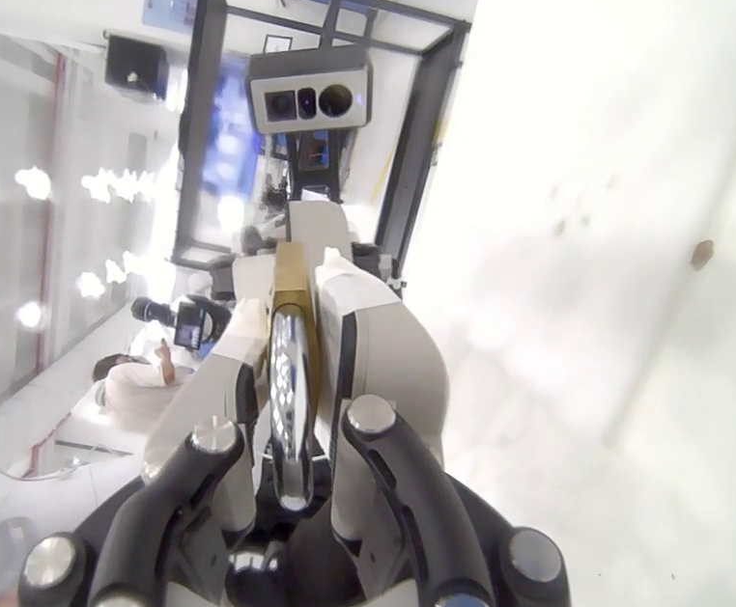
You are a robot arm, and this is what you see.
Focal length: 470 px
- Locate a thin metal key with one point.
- The camera can't see the thin metal key from here.
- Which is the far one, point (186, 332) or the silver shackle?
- Point (186, 332), I'd say.
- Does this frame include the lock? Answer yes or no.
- yes
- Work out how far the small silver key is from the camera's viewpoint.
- I can't answer that: there isn't a small silver key in the photo.
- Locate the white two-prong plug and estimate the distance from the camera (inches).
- I can't answer that: there isn't a white two-prong plug in the photo.
